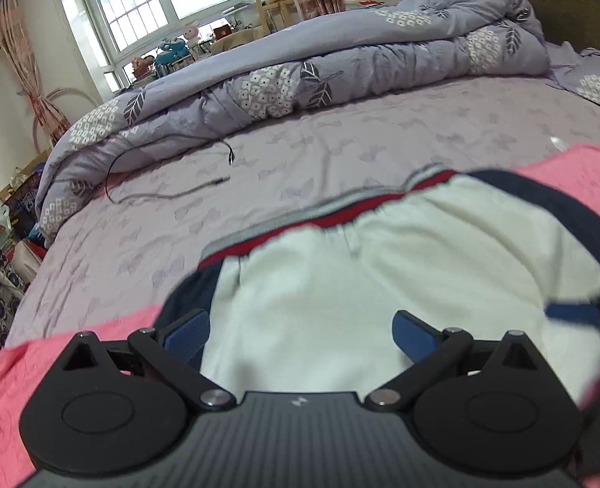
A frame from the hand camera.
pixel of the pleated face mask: not in frame
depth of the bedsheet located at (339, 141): 0.495 metres
